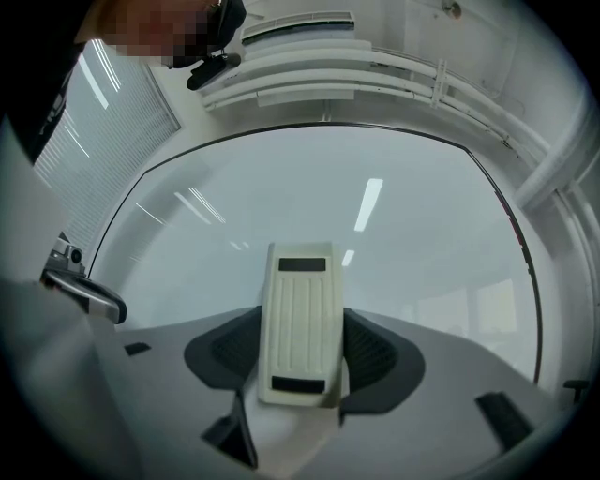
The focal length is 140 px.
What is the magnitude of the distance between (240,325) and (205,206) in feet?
0.652

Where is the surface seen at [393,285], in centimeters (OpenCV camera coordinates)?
(8.3, 4.3, 11.1)

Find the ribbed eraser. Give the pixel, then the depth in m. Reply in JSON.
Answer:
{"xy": [300, 323], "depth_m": 0.079}

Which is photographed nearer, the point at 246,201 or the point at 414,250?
the point at 414,250

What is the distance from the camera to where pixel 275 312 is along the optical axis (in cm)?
8.3

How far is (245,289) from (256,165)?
7.93 inches

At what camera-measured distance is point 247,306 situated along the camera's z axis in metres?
0.120

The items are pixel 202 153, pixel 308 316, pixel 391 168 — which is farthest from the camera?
pixel 202 153

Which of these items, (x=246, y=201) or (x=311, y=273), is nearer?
(x=311, y=273)

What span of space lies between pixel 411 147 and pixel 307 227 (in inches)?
10.58

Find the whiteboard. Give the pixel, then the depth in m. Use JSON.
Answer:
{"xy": [327, 205], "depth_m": 0.161}

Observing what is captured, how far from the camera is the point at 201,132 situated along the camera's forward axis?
1.005 meters

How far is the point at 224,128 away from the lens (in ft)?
4.076

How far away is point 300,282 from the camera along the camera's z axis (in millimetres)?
89

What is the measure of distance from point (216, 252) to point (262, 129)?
33.5 centimetres

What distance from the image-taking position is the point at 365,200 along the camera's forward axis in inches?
6.22

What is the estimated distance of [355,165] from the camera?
0.624 feet

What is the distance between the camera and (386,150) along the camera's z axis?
0.204 m

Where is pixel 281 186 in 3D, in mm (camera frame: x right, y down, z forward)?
(-26, -72, 188)
